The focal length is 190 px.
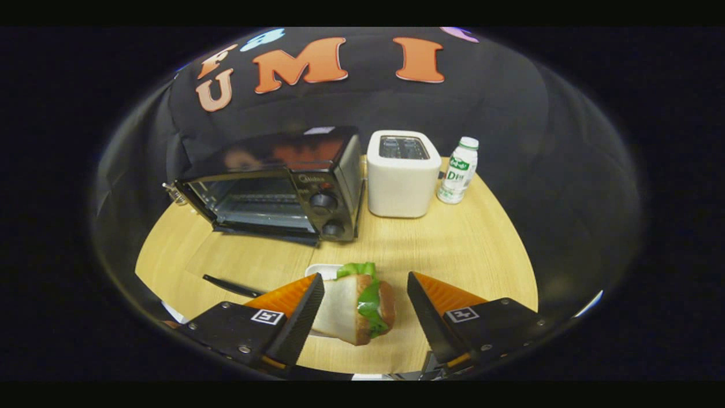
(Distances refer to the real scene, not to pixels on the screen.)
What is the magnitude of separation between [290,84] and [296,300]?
0.75 meters

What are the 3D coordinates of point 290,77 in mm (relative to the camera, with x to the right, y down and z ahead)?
(-260, -526, 493)

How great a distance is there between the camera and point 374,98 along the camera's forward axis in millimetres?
563

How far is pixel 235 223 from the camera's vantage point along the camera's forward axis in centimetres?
35.8

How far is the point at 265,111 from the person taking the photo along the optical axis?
619mm

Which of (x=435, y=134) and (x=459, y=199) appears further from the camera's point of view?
(x=435, y=134)

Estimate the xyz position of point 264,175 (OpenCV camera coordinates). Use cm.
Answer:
(-12.1, -4.1, 21.2)

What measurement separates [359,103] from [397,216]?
0.50 meters

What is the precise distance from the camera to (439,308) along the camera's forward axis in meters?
0.08

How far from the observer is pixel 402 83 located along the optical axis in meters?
0.50

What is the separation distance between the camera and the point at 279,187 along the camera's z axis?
0.42 m

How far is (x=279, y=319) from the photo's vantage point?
68 mm

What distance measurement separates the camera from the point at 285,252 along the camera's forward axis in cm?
32.8

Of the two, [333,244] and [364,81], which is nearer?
[333,244]

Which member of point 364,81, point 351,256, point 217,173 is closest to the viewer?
point 217,173

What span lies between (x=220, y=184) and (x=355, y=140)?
34.1cm

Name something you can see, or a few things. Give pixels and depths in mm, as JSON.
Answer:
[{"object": "pale wooden desk", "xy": [465, 244], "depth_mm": 305}]

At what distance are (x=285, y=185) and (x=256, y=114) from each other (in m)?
0.52
